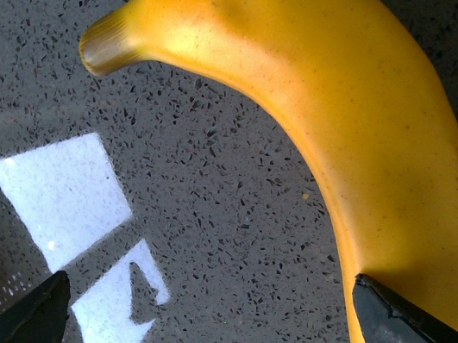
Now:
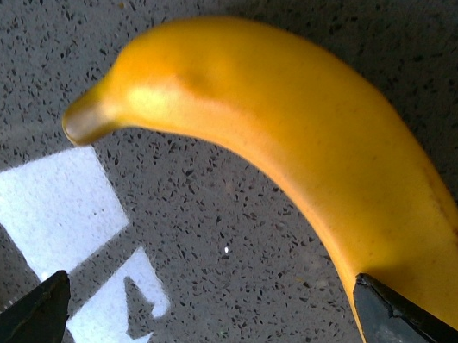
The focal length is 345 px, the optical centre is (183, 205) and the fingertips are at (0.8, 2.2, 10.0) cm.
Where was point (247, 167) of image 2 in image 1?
[275, 127]
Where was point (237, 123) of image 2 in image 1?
[268, 66]
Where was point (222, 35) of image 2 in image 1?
out of view
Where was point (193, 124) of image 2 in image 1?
[220, 63]
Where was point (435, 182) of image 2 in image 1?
out of view
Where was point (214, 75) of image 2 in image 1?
[253, 8]
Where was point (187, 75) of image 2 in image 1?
[223, 4]
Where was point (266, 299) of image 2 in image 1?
[285, 273]
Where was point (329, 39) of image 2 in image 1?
out of view
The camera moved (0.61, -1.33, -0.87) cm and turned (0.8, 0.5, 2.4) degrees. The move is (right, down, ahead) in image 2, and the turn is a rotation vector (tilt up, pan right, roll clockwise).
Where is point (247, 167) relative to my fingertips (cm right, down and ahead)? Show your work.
Match in image 1: (275, 127)
Lens distortion: small
With the camera's turn undone = (275, 127) rotated by (-0.8, -0.5, -2.4) degrees = (268, 129)
Shift in y = 129 - 167 = -38 px
Pixels from centre = 129 - 205 = -76 px
Depth = (focal length * move down - pixels from centre * move ahead) / shift = (345 * (-1.33) - (-76) * (-0.87)) / (-38) = (-458.85 - 66.12) / (-38) = -524.97 / (-38) = 13.8 cm
Right of the camera = (x - centre x) * depth / focal length = (247 - 183) * 13.8 / 345 = 2.6 cm
Down from the camera = (y - centre y) * depth / focal length = (167 - 205) * 13.8 / 345 = -1.5 cm
From the fingertips = (right, down, depth) - fingertips = (2.6, -1.5, 13.8) - (0.8, 2.2, 10.0) = (1.8, -3.7, 3.8) cm
Would the fingertips close on that exact spot? no
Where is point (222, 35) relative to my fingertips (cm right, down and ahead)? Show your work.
Match in image 1: out of view, so can't triangulate
Estimated depth ≈ 9.1 cm
Right of the camera = (x - centre x) * depth / focal length = (222 - 183) * 9.1 / 345 = 1.0 cm
Down from the camera = (y - centre y) * depth / focal length = (35 - 205) * 9.1 / 345 = -4.5 cm
From the fingertips = (right, down, depth) - fingertips = (1.0, -4.5, 9.1) - (0.8, 2.2, 10.0) = (0.2, -6.7, -0.9) cm
Would the fingertips close on that exact spot? no
